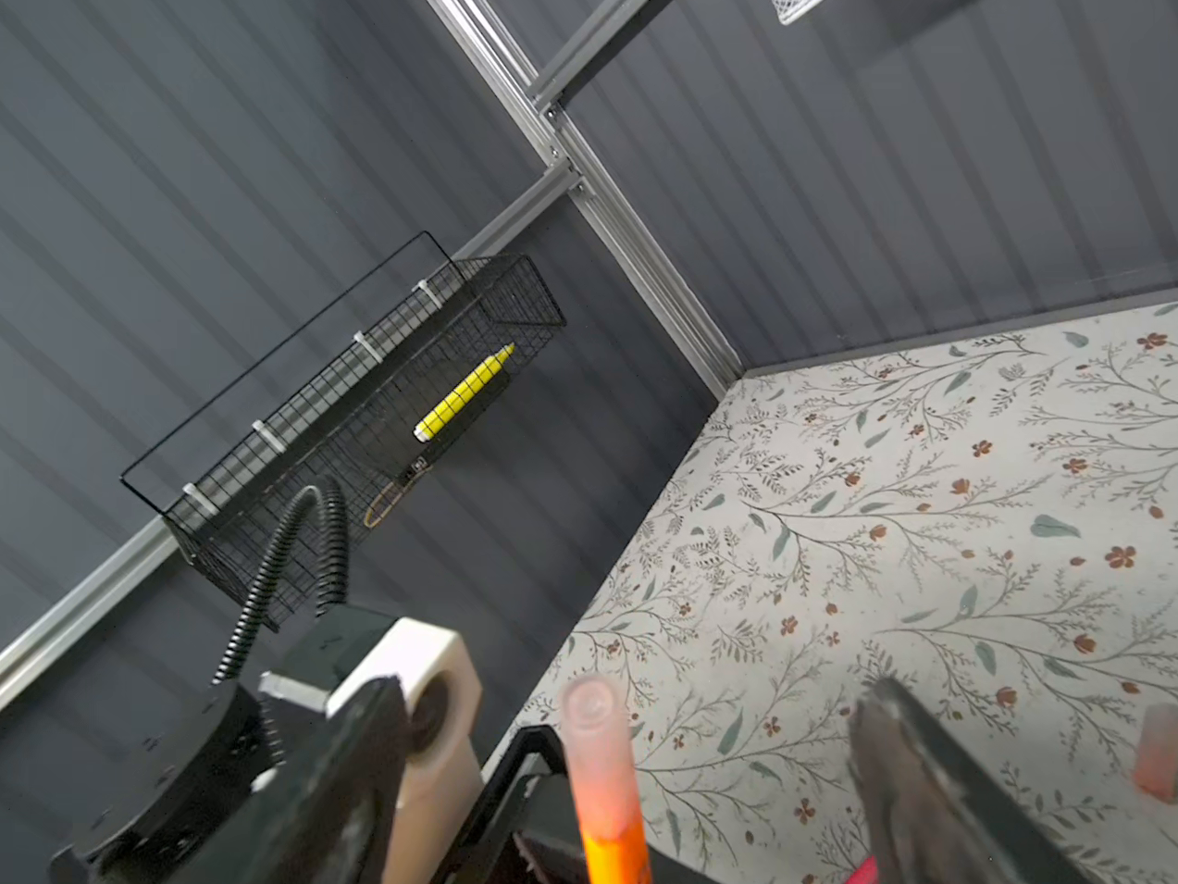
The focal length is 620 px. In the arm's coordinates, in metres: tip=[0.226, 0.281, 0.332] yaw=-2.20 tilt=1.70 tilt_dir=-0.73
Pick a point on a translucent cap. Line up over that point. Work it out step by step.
Translucent cap: pixel (593, 708)
Where the gripper would land: below the image
Offset right in the image ~ -0.027 m
Offset up in the image ~ 0.035 m
Image right, in the arm's axes = (cos(yaw), sin(yaw)) = (cos(-2.20), sin(-2.20)) = (-0.589, -0.808)
Image up, in the arm's axes = (-sin(yaw), cos(yaw)) = (0.808, -0.589)
Move = offset right * image right + offset up * image up = -0.027 * (-0.589, -0.808) + 0.035 * (0.808, -0.589) = (0.044, 0.001) m
Goal = tip + move = (0.226, 0.281) + (0.044, 0.001) = (0.270, 0.282) m
Distance to move = sqrt(0.044**2 + 0.001**2) = 0.044 m
Already lined up (within 0.02 m)? 0.044 >= 0.02, so no
